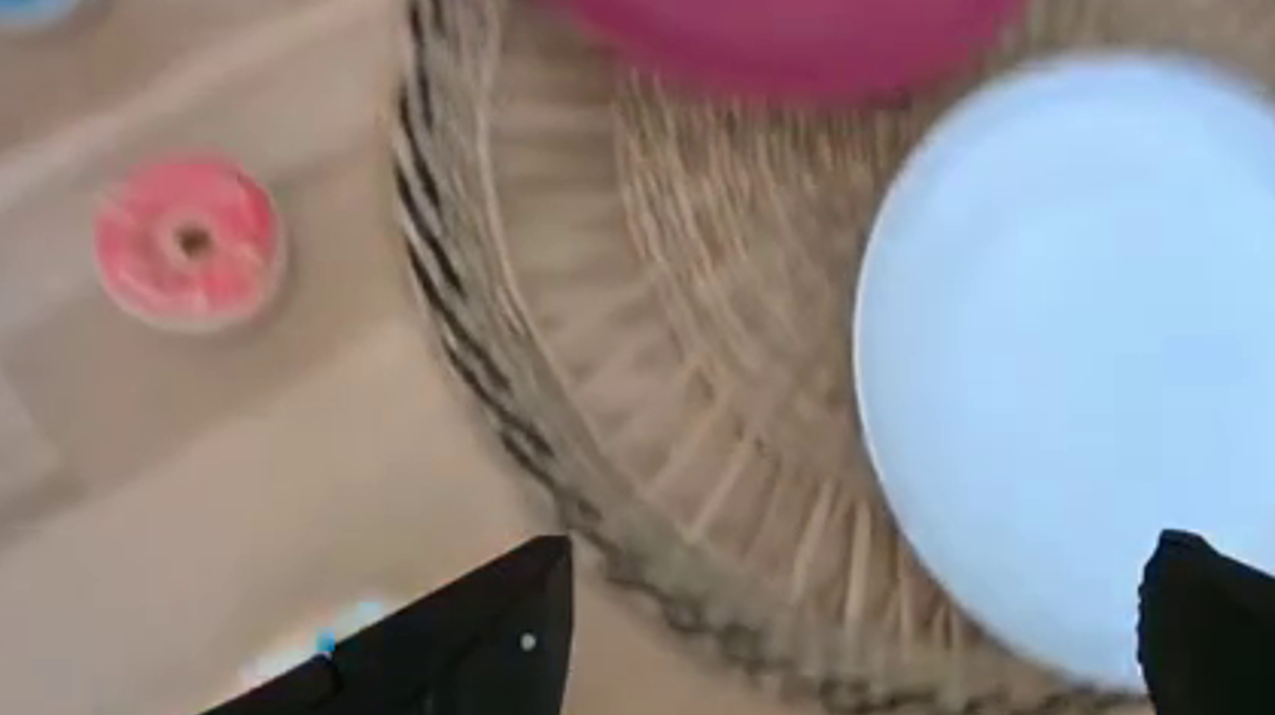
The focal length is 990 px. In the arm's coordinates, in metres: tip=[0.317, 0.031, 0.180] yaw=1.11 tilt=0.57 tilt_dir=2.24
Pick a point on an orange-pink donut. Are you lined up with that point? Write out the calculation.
Orange-pink donut: at (187, 241)
Where the gripper would land: (599, 572)
Error right in the picture ≈ -0.113 m
Error up in the picture ≈ 0.086 m
Picture right, in the arm's axes = (cos(yaw), sin(yaw)) = (cos(1.11), sin(1.11)) = (0.445, 0.896)
Picture up, in the arm's axes = (-sin(yaw), cos(yaw)) = (-0.896, 0.445)
Move = error right × picture right + error up × picture up = -0.113 × (0.445, 0.896) + 0.086 × (-0.896, 0.445) = (-0.127, -0.063) m
Goal = tip + move = (0.317, 0.031) + (-0.127, -0.063) = (0.190, -0.032) m
Distance to move = √((-0.127)² + (-0.063)²) = 0.142 m
Lined up (within 0.02 m)? 0.142 ≥ 0.02, so no
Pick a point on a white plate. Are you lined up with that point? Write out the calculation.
White plate: at (1136, 348)
Where the gripper would land: (599, 572)
Error right in the picture ≈ 0.175 m
Error up in the picture ≈ 0.072 m
Picture right, in the arm's axes = (cos(yaw), sin(yaw)) = (cos(1.11), sin(1.11)) = (0.445, 0.896)
Picture up, in the arm's axes = (-sin(yaw), cos(yaw)) = (-0.896, 0.445)
Move = error right × picture right + error up × picture up = 0.175 × (0.445, 0.896) + 0.072 × (-0.896, 0.445) = (0.013, 0.189) m
Goal = tip + move = (0.317, 0.031) + (0.013, 0.189) = (0.330, 0.220) m
Distance to move = √(0.013² + 0.189²) = 0.189 m
Lined up (within 0.02 m)? 0.189 ≥ 0.02, so no
